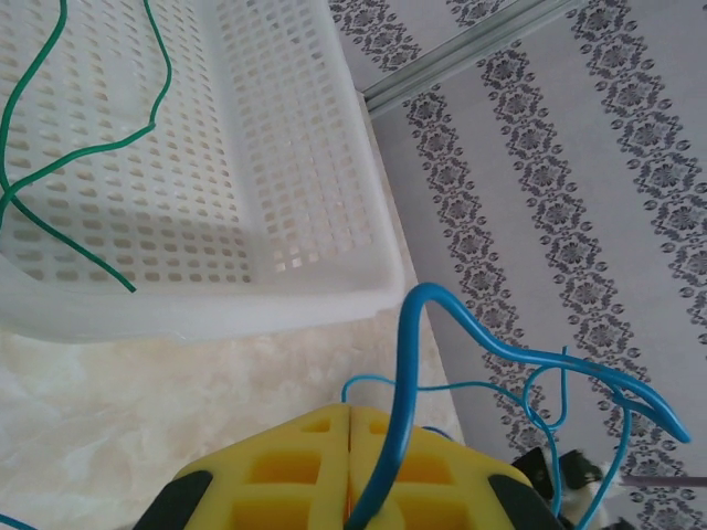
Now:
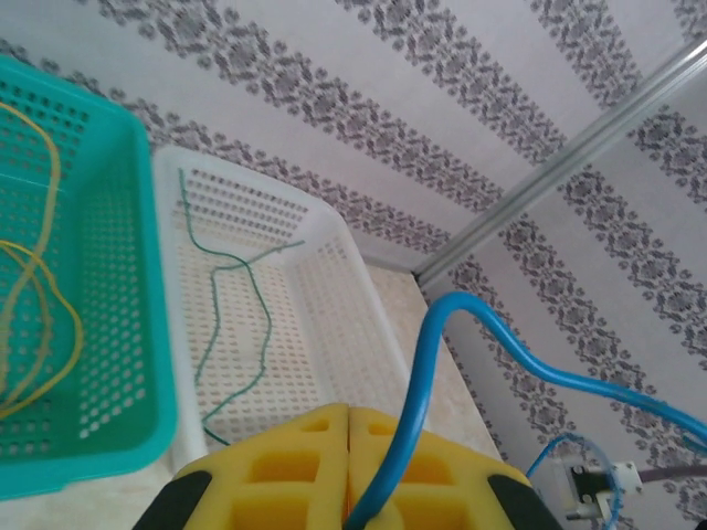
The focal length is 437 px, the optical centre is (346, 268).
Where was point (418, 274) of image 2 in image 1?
[368, 96]
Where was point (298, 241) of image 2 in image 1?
out of view
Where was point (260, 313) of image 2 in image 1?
[153, 52]
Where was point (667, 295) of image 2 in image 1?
[655, 168]
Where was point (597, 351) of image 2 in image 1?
[556, 220]
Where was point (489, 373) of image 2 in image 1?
[428, 228]
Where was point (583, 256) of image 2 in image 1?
[573, 108]
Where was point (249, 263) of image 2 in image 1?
out of view
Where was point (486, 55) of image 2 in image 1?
out of view
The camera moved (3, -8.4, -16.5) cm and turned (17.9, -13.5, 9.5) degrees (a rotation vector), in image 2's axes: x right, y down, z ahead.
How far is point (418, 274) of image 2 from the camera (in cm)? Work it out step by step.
Same point in image 1: (368, 96)
Lens distortion: small
Corrected for the turn = (368, 96) rotated by (-17.9, 13.5, -9.5) degrees = (452, 228)
Parallax in y = 228 - 274 = -46 px
Pixels from centre = 228 - 268 = -40 px
Depth = (focal length * move down - pixels from centre * move ahead) / parallax = (437 * (-8.4) - (-40) * (-16.5)) / (-46) = (-3670.8 - 660) / (-46) = -4330.8 / (-46) = 94.1 cm
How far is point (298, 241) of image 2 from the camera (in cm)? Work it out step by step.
Same point in image 1: out of view, so can't triangulate
Estimated depth ~ 60.0 cm
